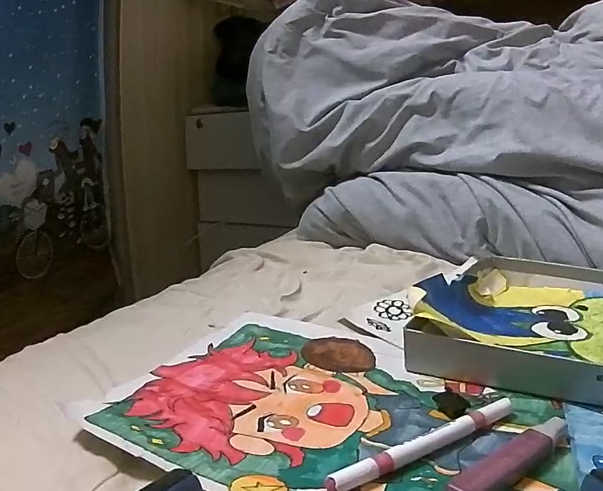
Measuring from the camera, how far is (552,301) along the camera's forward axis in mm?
576

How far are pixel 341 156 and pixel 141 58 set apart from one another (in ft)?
1.995

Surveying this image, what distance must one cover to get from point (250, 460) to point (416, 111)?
0.612 metres

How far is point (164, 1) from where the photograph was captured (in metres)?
1.237

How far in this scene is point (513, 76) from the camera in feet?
2.425

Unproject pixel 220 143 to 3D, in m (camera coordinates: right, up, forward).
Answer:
(-0.187, 0.232, 1.316)

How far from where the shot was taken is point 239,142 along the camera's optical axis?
1292 millimetres

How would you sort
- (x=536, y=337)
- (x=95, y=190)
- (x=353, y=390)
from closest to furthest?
1. (x=353, y=390)
2. (x=536, y=337)
3. (x=95, y=190)

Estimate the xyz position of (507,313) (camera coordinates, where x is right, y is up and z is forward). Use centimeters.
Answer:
(20.4, -6.5, 55.7)

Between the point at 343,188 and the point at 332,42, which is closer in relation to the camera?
the point at 343,188

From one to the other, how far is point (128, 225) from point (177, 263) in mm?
183

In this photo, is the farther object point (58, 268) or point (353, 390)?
point (58, 268)

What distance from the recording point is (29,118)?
970 millimetres

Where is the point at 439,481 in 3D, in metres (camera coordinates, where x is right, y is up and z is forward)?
(0.077, -0.134, 0.308)

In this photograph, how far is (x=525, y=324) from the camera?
0.530m

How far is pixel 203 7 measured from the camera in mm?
1338

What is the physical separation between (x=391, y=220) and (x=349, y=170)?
13.3 cm

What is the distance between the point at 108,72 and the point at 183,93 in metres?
0.226

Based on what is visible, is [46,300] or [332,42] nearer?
[332,42]

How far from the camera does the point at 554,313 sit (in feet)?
1.795

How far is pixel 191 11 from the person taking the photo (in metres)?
1.310

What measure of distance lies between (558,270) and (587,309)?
6.6 cm

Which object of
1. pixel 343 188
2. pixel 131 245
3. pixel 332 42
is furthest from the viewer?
pixel 131 245
